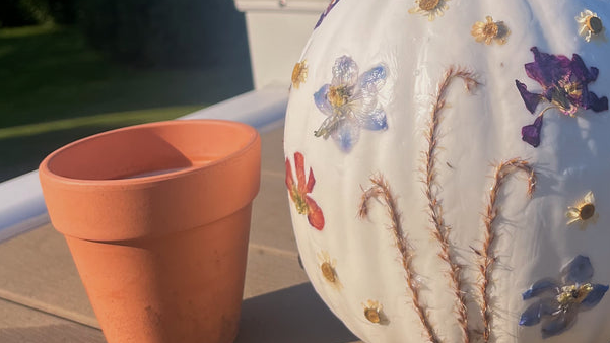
Distance, the chipped terracotta pot at 158,233 to the dried seed stalk at 436,207? Reply in plain English.
=> About 139 mm, straight-line.
How far off is the chipped terracotta pot at 158,233 from whoever took this picture? Reply in plain English.
=> I'd say 570 mm.
How far does the camera sit from the dried seed stalk at 436,207? Reply in plain English.
=> The camera is 517 mm from the dried seed stalk at 436,207.
